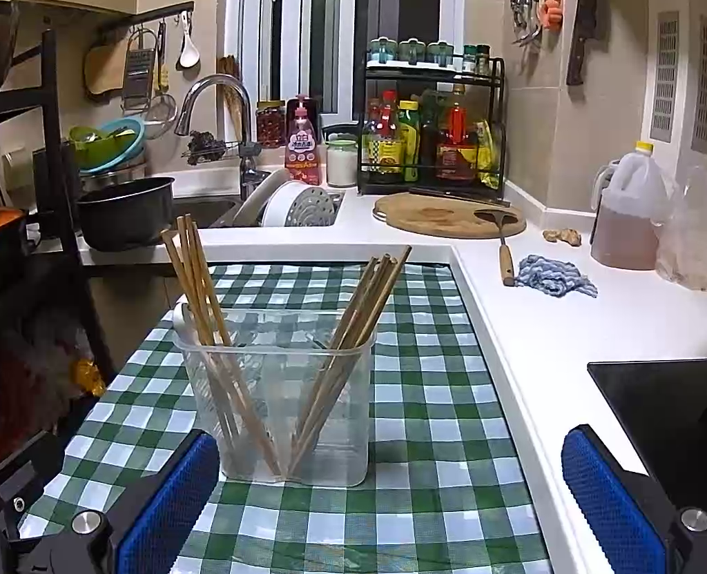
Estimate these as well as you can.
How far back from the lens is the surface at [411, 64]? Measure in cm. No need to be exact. about 104 centimetres
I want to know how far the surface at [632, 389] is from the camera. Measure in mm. about 372 millimetres
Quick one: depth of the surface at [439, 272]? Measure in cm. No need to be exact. about 80 centimetres
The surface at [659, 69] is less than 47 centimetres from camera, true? nope
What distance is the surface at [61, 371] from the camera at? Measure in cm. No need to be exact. about 86 centimetres
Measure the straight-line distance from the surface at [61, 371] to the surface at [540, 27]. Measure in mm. about 1412 millimetres
